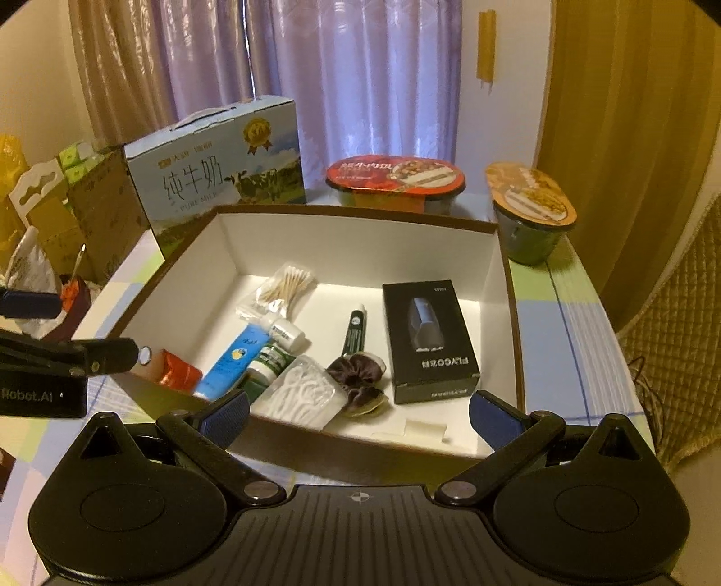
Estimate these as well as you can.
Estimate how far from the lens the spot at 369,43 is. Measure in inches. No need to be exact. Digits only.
40

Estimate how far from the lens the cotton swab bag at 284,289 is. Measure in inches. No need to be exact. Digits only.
16

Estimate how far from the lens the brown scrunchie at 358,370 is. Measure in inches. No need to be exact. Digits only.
12

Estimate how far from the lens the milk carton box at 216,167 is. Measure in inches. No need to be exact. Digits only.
17

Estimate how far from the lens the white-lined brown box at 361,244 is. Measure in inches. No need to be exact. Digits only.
15

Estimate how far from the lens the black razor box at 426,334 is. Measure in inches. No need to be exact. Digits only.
12

